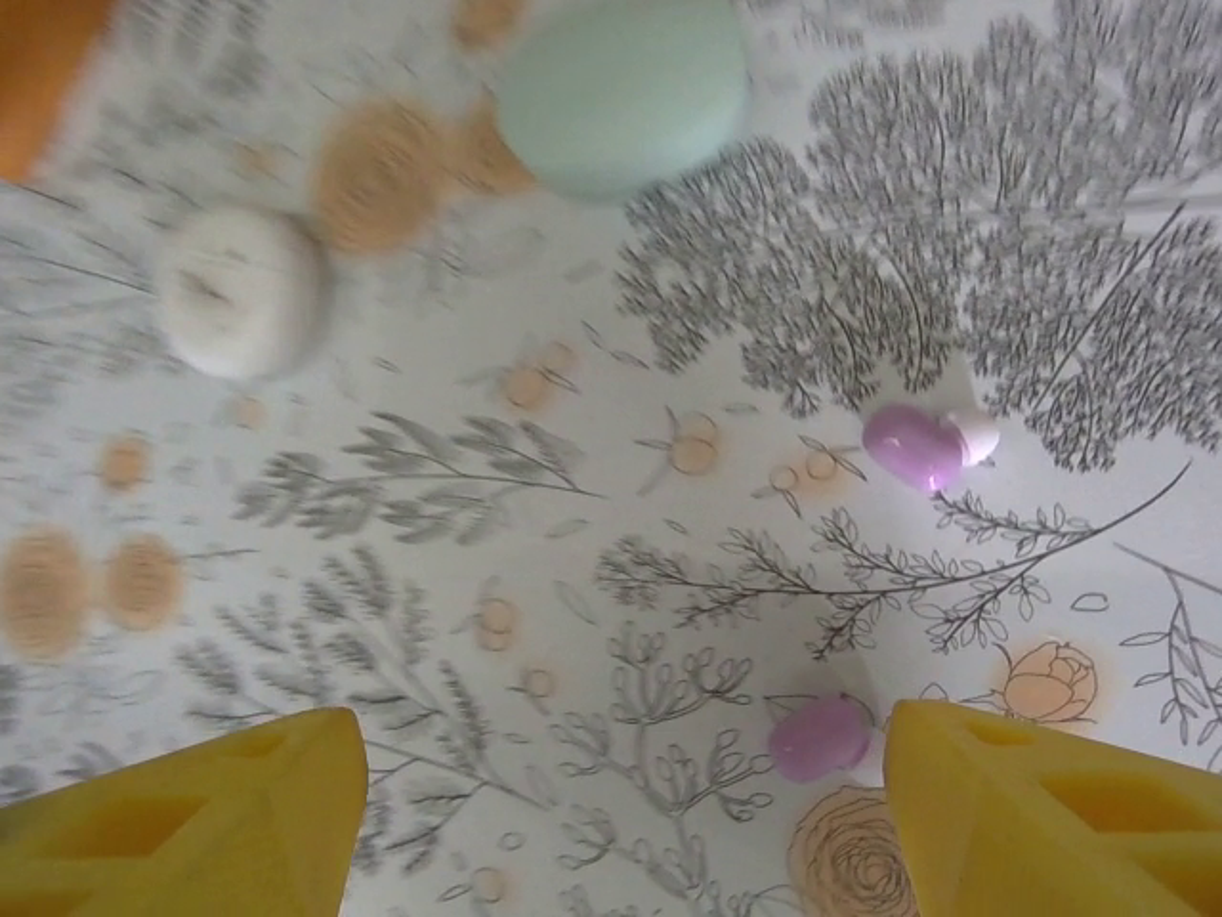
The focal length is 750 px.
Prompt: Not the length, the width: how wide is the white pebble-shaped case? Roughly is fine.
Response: 48 millimetres

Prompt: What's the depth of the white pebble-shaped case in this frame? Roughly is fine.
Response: 198 millimetres

